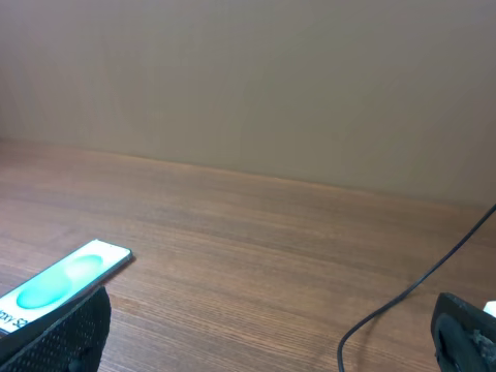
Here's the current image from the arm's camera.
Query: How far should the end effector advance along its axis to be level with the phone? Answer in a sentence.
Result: The gripper's remaining advance to be level with the phone is 8.6 in.
